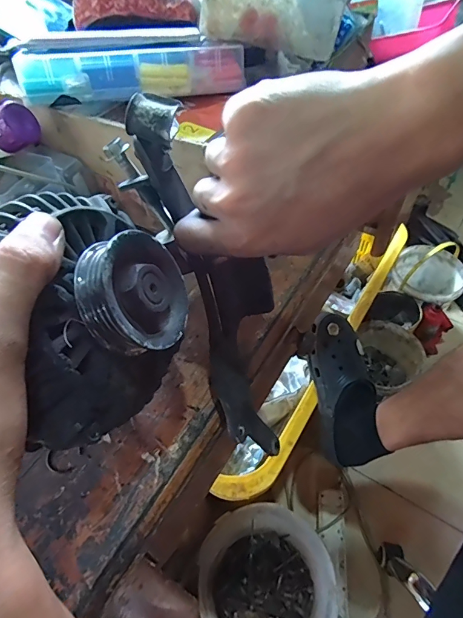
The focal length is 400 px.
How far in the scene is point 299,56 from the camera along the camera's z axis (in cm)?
37.4

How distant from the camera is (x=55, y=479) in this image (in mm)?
249

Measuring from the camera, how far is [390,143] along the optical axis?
0.582ft

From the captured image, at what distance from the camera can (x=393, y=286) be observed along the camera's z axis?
1.22 m

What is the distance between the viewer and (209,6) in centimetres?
35.1

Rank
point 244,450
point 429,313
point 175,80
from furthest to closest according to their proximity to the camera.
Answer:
point 429,313
point 244,450
point 175,80

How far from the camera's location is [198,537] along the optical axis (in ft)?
2.41

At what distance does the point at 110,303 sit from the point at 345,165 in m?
0.12

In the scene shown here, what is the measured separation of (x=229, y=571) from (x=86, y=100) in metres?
0.88

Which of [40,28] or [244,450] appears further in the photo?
[244,450]

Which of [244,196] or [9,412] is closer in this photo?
[9,412]

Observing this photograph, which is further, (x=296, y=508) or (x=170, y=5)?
(x=296, y=508)

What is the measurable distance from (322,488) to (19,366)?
3.273 feet

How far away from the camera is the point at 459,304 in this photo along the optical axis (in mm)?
1339

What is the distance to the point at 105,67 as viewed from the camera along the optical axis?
0.34 m

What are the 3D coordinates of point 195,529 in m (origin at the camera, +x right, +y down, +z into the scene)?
(-0.066, 0.404, 0.738)

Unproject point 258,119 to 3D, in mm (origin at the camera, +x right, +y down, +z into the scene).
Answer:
(12, -83, 177)

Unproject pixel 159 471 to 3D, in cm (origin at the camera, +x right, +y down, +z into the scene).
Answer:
(-4.5, 10.1, 25.2)

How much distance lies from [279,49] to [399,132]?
9.90 inches

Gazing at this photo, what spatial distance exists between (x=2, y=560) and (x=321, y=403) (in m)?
0.64

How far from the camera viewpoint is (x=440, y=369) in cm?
53.0

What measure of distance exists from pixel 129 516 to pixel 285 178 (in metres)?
0.20

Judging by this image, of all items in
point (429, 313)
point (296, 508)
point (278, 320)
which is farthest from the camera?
point (429, 313)
